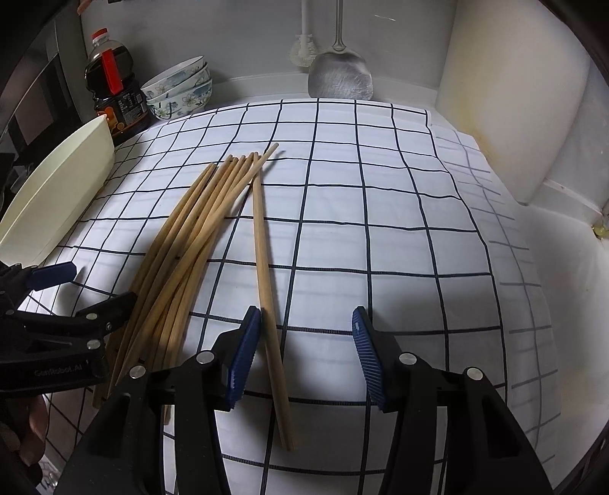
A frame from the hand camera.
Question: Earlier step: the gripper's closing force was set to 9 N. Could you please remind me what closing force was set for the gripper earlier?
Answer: The closing force was set to 9 N.

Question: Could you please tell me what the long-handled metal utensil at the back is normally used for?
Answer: It is normally used for stirring and turning food while cooking.

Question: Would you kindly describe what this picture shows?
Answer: Dark gripper jaws with blue pads reach over a white checked cloth with thin wooden sticks on it, with a cream container, stacked bowls, a dark bottle and a metal utensil around the edges.

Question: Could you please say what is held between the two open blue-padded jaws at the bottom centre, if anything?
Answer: Nothing is held between them.

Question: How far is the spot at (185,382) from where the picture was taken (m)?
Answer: 0.061

